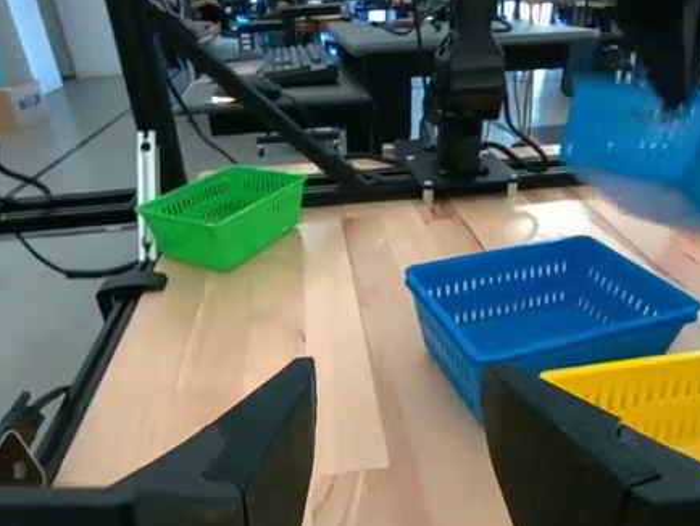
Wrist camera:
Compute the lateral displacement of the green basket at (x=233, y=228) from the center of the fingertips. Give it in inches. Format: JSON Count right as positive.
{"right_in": -5.0}
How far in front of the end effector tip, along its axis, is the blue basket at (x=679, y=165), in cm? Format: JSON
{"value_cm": 21.7}
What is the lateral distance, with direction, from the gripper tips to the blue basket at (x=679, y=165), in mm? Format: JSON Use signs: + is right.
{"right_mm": 180}
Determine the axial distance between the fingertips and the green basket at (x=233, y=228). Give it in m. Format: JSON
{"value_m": 0.384}
